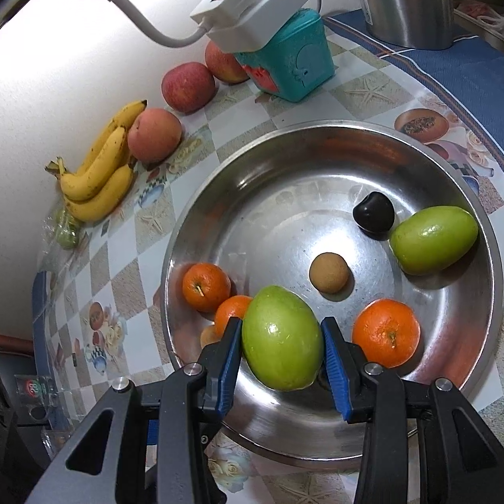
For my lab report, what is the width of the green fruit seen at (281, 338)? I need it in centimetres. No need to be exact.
Maybe 4 centimetres.
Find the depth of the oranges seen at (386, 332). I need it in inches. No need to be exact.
The camera is 4 inches from the oranges seen at (386, 332).
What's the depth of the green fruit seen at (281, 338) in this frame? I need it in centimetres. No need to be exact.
It's 10 centimetres away.
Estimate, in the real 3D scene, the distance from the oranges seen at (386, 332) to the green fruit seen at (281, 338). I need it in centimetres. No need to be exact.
About 6 centimetres apart.
